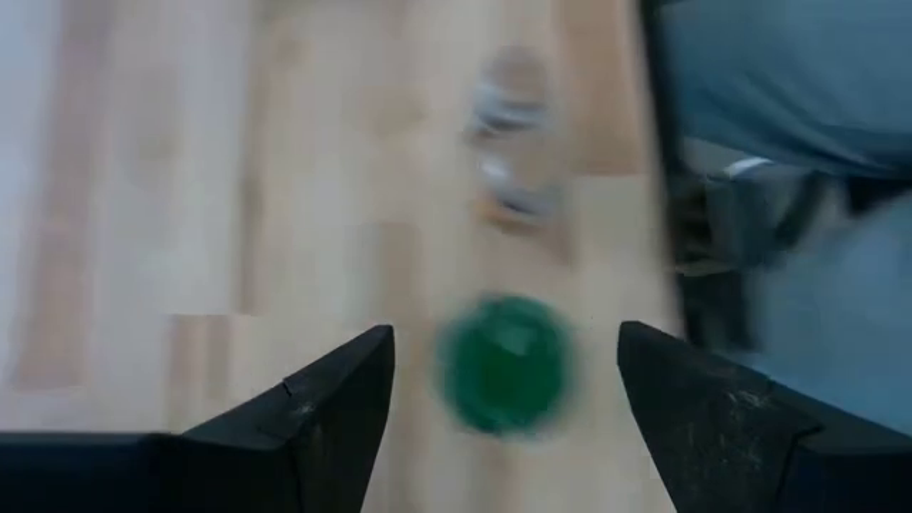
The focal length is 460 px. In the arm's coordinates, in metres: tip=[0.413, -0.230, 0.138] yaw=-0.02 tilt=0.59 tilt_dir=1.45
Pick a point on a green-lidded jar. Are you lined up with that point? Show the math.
Green-lidded jar: at (505, 342)
Going straight down, the gripper lands at: (484, 348)
Gap right in the picture ≈ 0.007 m
Gap up in the picture ≈ 0.002 m
Picture right, in the arm's axes = (cos(yaw), sin(yaw)) = (cos(-0.02), sin(-0.02)) = (1.000, -0.020)
Picture up, in the arm's axes = (-sin(yaw), cos(yaw)) = (0.020, 1.000)
Move = gap right · picture right + gap up · picture up = 0.007 · (1.000, -0.020) + 0.002 · (0.020, 1.000) = (0.007, 0.002) m
Target = tip + move = (0.413, -0.230) + (0.007, 0.002) = (0.420, -0.228) m
Distance to move = √(0.007² + 0.002²) = 0.007 m
Lined up (within 0.02 m)? 0.007 < 0.02, so yes
